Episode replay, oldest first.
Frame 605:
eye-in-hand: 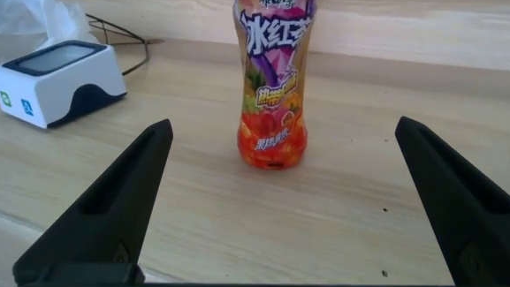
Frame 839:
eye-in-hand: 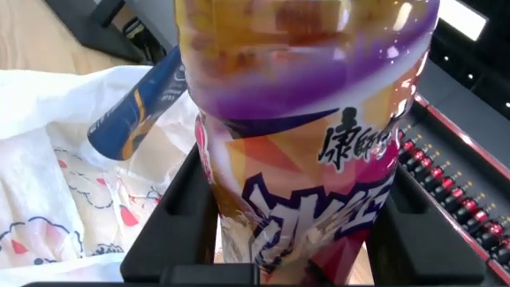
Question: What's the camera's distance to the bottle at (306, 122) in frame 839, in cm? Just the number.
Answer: 6.3

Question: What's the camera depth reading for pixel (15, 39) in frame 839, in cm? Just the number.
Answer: 43.6

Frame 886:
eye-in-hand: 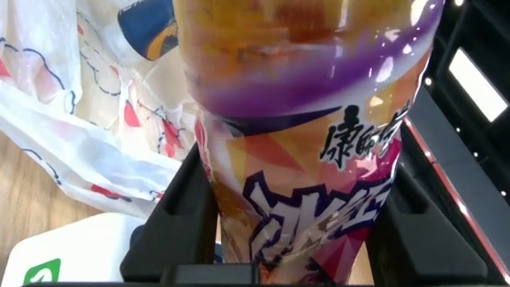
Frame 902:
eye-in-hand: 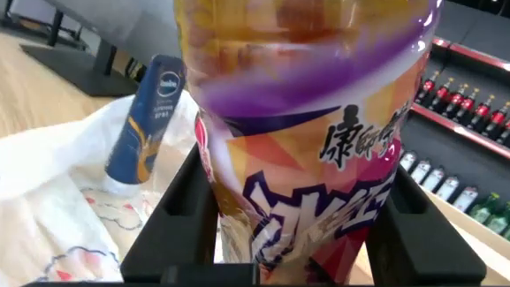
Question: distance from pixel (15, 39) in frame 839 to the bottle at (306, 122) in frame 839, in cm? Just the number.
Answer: 54.5

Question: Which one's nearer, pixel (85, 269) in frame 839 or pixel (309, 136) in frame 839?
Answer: pixel (309, 136) in frame 839

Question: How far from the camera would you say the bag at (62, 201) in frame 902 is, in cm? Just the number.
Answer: 32.8

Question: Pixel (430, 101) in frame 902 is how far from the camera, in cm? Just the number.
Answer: 185.1

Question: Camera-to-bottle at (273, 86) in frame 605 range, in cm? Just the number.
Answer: 21.2

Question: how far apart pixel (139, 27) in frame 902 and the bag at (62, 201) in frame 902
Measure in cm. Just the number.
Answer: 48.8

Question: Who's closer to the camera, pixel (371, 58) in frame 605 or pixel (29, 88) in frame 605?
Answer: pixel (29, 88) in frame 605

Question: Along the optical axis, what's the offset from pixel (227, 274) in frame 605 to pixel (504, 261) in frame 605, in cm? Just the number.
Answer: -12.1

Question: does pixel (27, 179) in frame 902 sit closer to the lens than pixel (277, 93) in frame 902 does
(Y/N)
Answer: N.

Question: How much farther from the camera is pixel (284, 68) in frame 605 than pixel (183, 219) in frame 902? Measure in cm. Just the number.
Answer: 12.7

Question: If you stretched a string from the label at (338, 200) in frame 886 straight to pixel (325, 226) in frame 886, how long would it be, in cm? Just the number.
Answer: 0.9

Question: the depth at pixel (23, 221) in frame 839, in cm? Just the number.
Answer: 24.5

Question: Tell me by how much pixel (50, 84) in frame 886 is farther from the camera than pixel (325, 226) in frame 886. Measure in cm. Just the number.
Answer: 12.8

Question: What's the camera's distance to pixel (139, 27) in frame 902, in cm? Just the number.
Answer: 67.7

